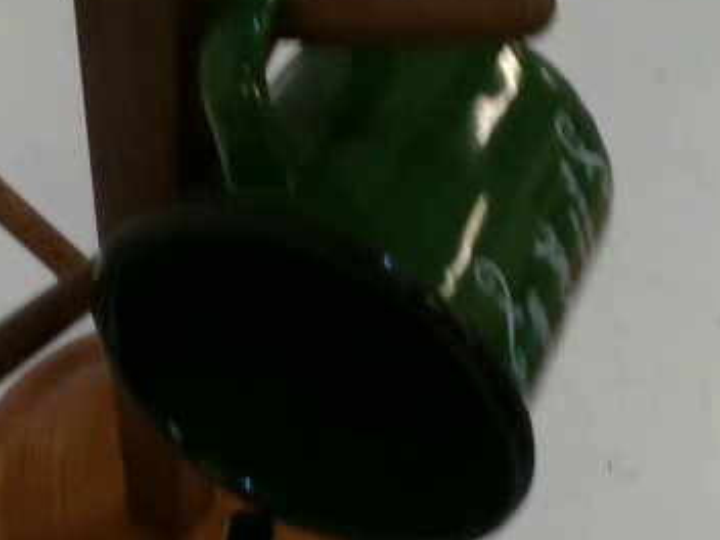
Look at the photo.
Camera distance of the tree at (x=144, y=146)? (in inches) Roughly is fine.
10 inches.
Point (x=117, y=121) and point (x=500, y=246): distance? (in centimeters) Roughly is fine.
8 centimeters.
